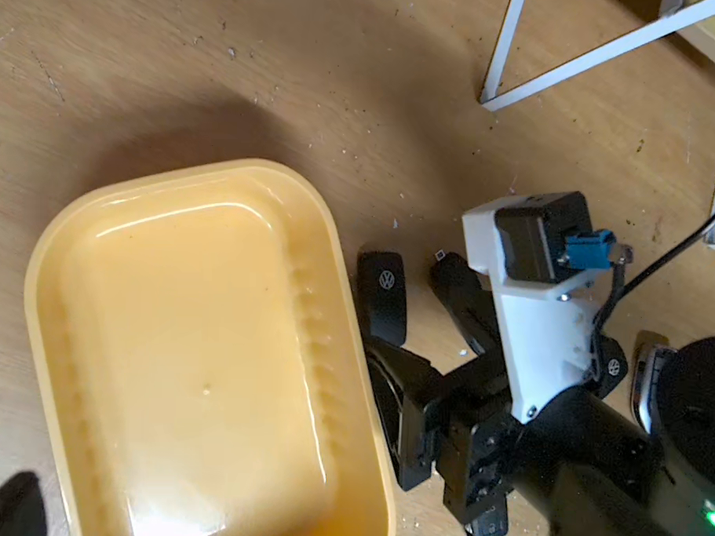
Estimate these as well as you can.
Compute the depth of the spot at pixel 179,384 in camera coordinates.
33.6cm
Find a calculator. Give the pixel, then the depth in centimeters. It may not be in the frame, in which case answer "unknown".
unknown
Is a shallow yellow plastic tray visible? Return a boolean.
true
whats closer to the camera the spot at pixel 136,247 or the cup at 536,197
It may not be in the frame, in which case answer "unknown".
unknown
